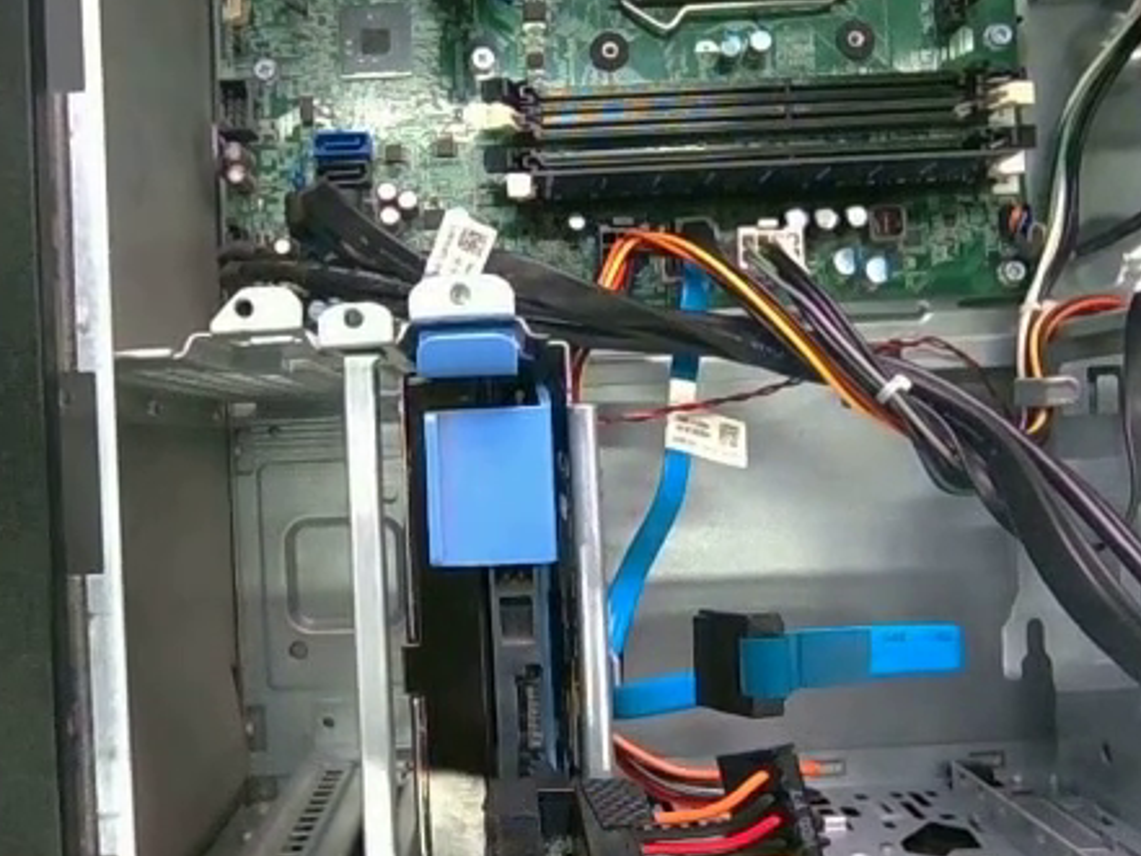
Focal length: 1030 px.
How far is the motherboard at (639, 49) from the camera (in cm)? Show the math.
Actual size: about 24.4 cm
Endpoints: (218, 49), (1018, 49)
Size in the image = 1018 - 218 = 800 px
Distance = focal length * actual size / size in the image = 1030 * 24.4 / 800 = 31.4 cm
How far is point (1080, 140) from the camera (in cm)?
30.6
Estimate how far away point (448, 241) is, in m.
0.239
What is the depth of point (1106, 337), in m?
0.265
